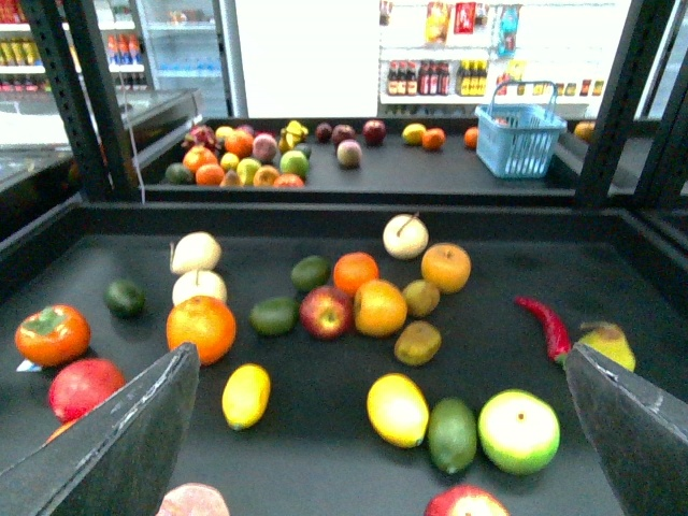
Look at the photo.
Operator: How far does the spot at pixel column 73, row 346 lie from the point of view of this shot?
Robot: about 24.6 inches
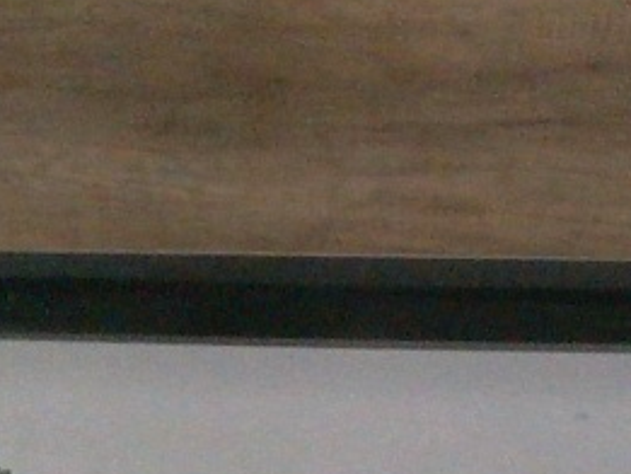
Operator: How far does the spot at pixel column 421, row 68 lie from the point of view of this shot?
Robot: about 34.6 inches
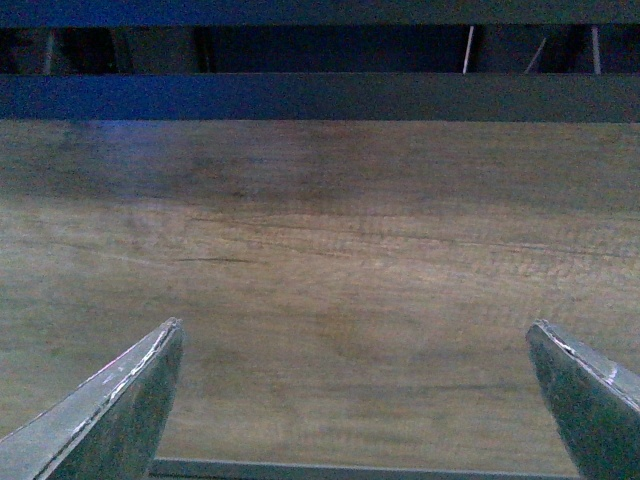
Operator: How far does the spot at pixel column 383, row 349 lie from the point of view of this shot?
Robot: about 13.3 inches
